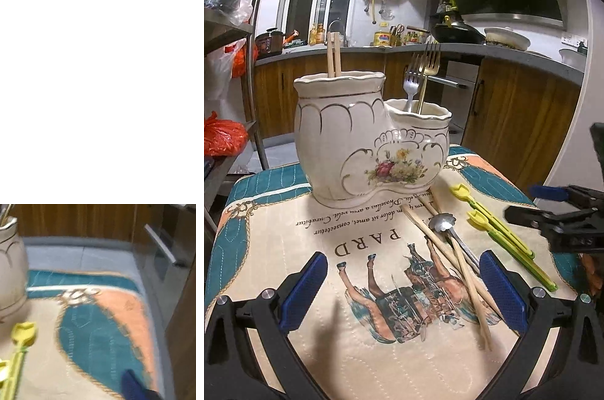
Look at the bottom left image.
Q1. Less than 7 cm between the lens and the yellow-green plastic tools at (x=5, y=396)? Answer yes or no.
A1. No.

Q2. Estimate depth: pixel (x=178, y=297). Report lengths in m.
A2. 0.656 m.

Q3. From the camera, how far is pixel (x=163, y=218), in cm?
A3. 79.8 cm.

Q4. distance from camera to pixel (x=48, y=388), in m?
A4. 0.128 m.

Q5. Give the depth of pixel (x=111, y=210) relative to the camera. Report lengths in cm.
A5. 140.1 cm.

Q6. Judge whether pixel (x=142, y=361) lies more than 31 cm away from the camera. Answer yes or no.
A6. No.

